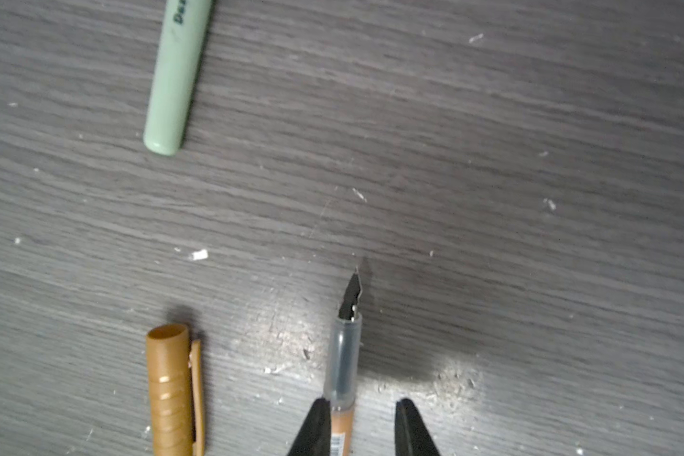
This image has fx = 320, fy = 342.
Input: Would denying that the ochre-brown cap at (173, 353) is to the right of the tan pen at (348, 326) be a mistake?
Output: no
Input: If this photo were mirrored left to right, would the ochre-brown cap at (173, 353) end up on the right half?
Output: yes
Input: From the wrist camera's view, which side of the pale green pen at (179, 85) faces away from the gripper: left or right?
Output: left
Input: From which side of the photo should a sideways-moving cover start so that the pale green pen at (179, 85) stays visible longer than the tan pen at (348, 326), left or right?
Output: right
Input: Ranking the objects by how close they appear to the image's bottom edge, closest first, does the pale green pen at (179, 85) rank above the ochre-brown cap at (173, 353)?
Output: no
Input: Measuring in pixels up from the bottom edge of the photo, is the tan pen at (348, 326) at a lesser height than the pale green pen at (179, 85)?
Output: yes
